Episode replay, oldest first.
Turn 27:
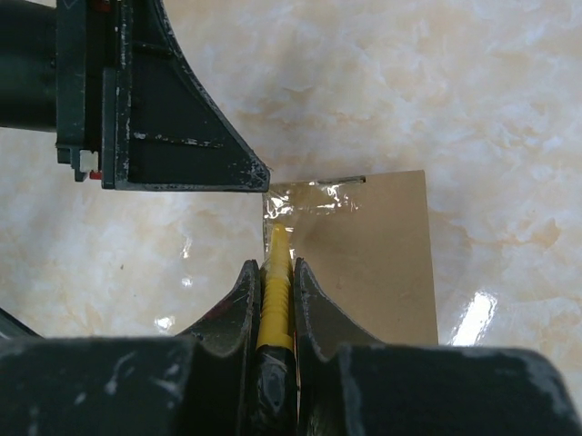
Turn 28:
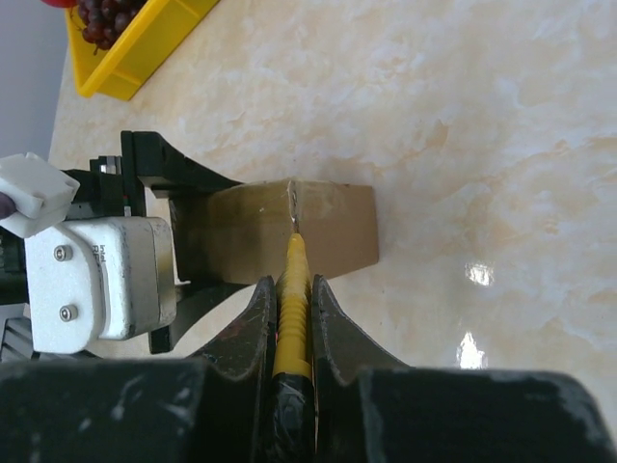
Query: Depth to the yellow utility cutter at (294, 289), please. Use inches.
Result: roughly 5.0 inches
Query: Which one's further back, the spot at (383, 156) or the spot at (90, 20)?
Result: the spot at (90, 20)
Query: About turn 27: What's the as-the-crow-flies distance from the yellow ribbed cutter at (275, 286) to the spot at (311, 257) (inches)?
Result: roughly 4.1 inches
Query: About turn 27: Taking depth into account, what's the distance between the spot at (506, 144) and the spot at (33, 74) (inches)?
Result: roughly 11.3 inches
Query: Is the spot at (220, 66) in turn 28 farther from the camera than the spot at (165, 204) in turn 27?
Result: yes
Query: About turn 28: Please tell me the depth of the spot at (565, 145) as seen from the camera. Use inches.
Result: roughly 9.2 inches
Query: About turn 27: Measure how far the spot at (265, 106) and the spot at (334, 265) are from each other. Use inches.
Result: roughly 6.2 inches
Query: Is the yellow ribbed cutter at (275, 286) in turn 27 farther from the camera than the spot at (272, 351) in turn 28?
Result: yes
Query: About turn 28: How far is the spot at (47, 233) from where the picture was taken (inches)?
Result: roughly 4.9 inches
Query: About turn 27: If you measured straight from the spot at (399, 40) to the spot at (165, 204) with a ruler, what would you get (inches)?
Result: roughly 9.5 inches
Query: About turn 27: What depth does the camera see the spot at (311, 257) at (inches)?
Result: roughly 8.8 inches
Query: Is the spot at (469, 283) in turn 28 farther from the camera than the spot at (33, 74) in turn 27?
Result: yes
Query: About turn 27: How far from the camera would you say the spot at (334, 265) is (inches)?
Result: roughly 8.6 inches
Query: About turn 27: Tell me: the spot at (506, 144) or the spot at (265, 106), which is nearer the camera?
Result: the spot at (506, 144)
